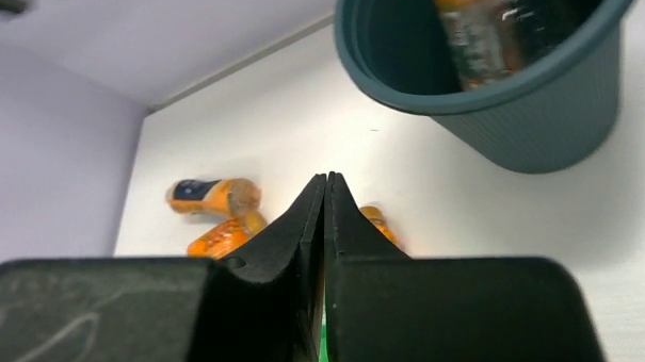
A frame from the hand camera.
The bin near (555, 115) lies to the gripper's right.
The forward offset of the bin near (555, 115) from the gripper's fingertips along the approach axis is 120 mm.
